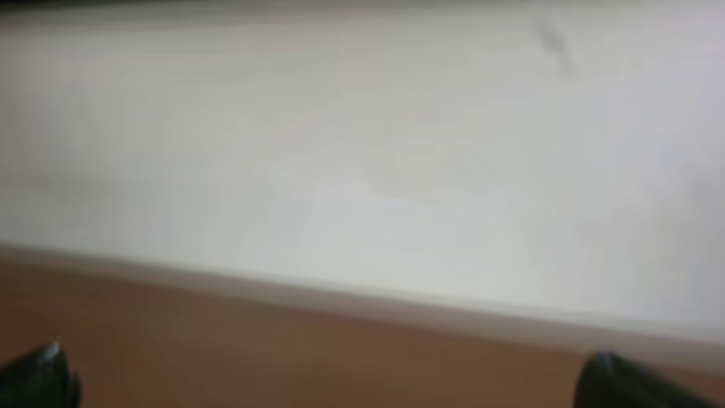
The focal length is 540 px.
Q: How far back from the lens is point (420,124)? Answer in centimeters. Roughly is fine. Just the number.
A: 63
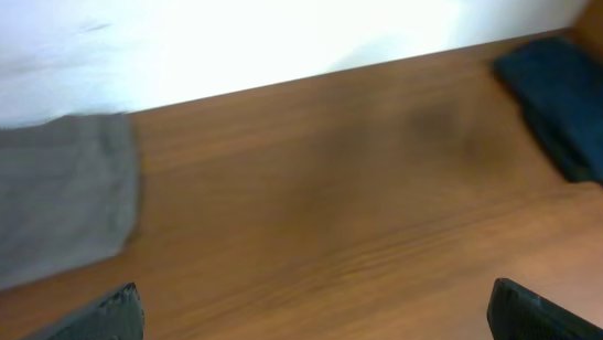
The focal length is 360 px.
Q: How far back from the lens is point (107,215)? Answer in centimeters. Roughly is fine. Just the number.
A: 52
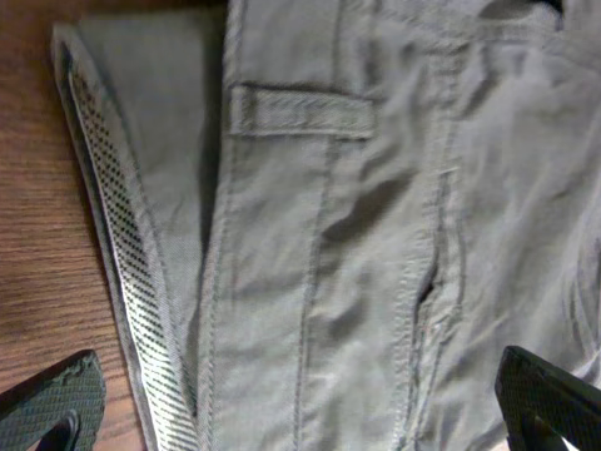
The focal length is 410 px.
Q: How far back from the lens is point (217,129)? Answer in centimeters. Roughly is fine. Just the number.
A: 12
